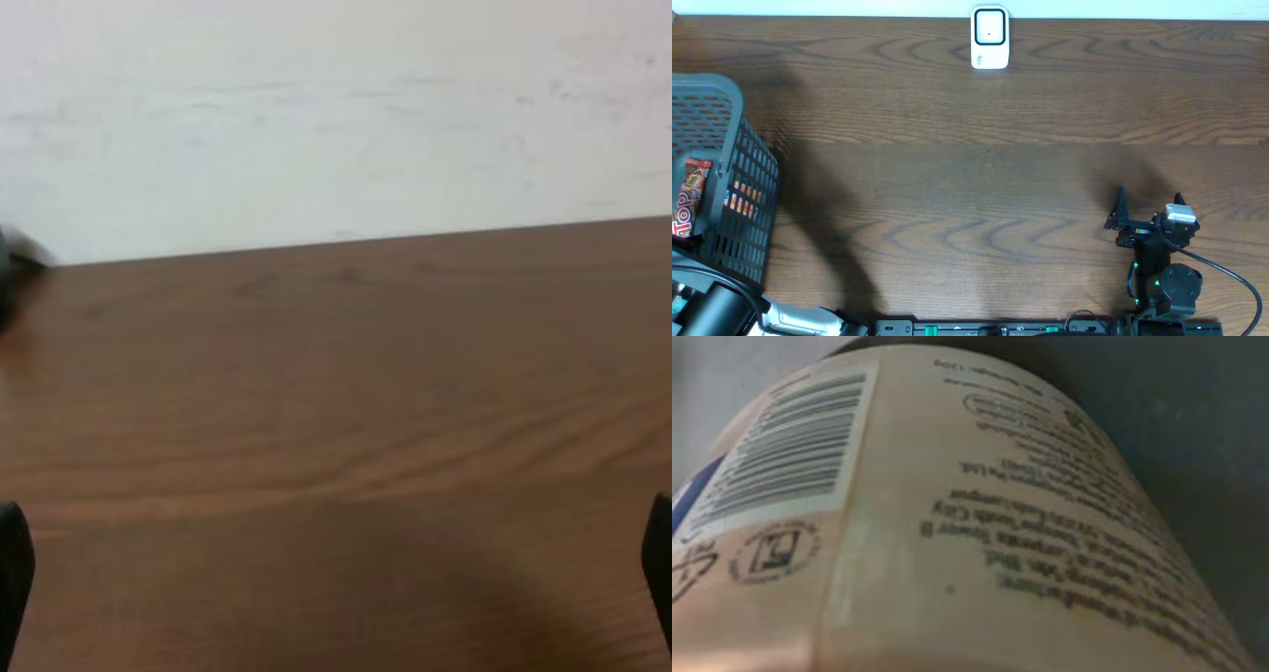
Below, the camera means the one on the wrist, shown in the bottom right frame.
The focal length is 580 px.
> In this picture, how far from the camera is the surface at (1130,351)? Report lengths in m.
0.083 m
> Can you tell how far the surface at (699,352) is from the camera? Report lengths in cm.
8.3 cm
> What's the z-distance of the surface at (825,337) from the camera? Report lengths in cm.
8.2 cm
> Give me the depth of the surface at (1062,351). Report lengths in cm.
8.3 cm
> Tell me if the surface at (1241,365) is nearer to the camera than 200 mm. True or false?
true
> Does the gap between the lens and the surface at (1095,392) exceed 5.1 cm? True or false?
true
